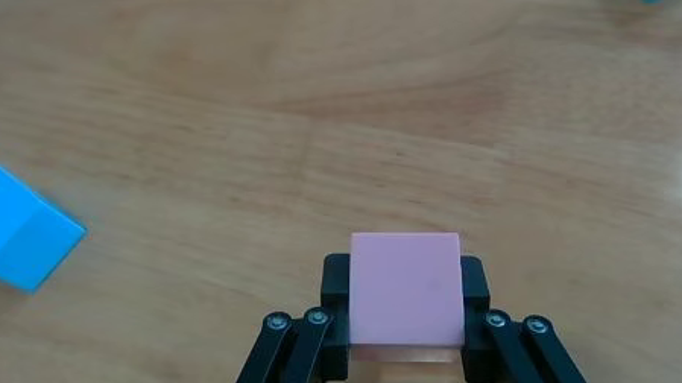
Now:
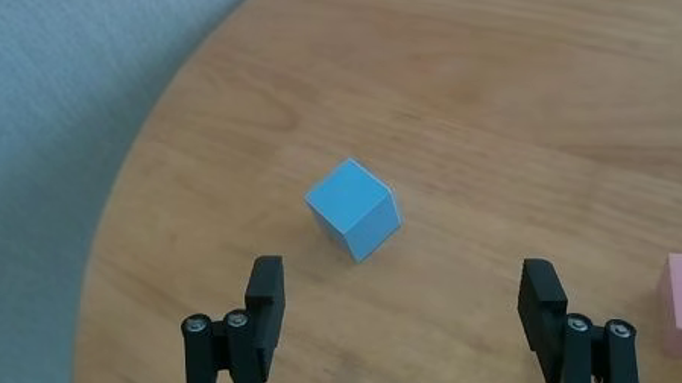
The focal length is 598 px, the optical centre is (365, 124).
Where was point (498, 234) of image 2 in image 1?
[198, 227]
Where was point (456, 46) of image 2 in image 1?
out of view
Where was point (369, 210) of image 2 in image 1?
[13, 232]
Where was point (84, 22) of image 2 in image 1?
out of view
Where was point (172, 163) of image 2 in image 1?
out of view
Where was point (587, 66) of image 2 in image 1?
[309, 1]
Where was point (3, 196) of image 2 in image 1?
out of view
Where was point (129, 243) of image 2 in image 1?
out of view
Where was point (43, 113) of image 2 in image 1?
out of view
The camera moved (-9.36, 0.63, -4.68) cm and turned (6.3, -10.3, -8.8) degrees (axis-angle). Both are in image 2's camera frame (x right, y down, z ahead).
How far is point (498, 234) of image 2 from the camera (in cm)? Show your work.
Match in image 1: (198, 227)
Lens distortion: small
Corrected for the turn = (198, 227) rotated by (-6.3, 10.3, 8.8) degrees = (288, 273)
Disparity in x = 288 - 498 = -210 px
Pixels from centre = 288 - 365 = -77 px
Depth = (focal length * move right - pixels from centre * move ahead) / disparity = (598 * (-9.36) - (-77) * (-4.68)) / (-210) = (-5597.28 - 360.36) / (-210) = -5957.64 / (-210) = 28.4 cm
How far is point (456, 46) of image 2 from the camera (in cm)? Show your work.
Match in image 1: out of view, so can't triangulate
Depth ≈ 37.0 cm
